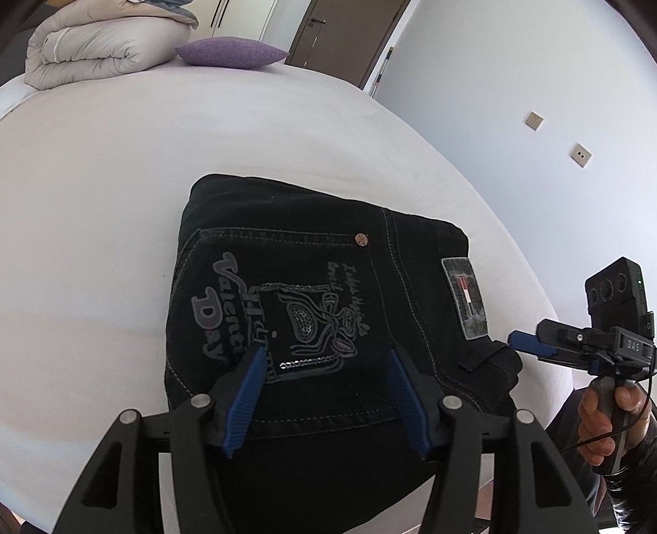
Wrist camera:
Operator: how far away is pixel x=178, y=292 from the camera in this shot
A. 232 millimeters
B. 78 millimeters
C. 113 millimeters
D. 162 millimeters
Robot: C.
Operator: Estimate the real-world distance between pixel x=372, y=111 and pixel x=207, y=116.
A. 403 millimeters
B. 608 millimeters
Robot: B.
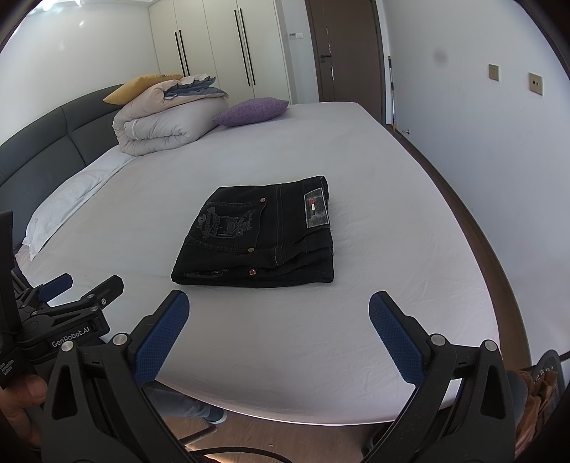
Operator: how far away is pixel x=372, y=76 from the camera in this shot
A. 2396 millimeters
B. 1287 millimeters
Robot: A.
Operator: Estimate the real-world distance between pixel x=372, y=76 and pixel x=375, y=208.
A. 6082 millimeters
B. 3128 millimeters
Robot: B.
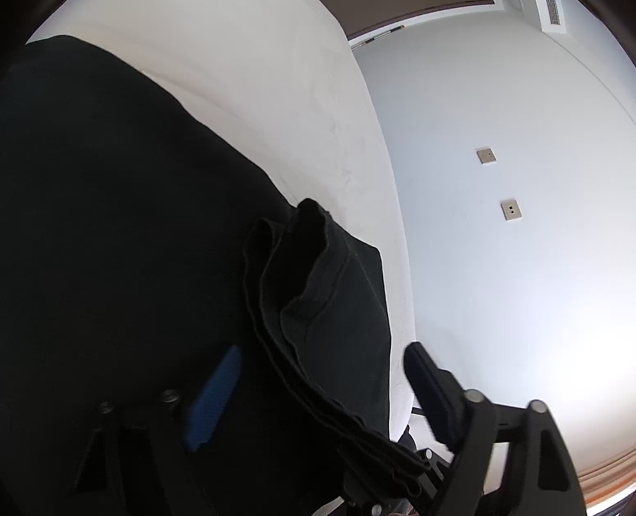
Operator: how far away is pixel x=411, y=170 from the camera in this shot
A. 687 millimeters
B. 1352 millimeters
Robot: B.
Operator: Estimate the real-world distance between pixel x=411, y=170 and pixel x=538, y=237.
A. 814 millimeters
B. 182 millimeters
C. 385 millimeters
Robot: A.
